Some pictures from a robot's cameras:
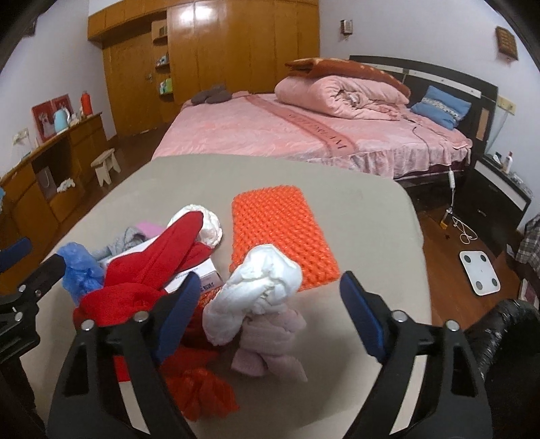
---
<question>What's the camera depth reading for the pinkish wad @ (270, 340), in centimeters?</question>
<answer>11.9</answer>
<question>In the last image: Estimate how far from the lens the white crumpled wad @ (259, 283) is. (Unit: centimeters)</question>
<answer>12.1</answer>
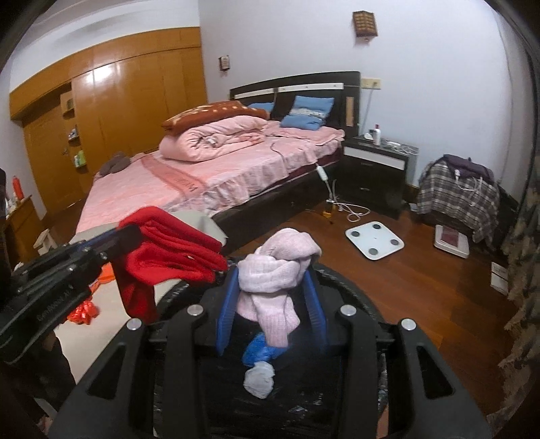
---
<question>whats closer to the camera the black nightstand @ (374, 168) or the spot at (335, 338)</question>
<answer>spot at (335, 338)</answer>
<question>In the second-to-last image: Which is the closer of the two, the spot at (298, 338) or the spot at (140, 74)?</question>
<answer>spot at (298, 338)</answer>
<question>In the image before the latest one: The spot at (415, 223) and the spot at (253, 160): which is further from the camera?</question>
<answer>spot at (253, 160)</answer>
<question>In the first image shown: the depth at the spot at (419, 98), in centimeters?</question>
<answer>120.7</answer>
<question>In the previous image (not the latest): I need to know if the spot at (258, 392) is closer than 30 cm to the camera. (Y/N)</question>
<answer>Y.</answer>
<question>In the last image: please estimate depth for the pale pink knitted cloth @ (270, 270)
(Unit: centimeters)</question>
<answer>10.4</answer>
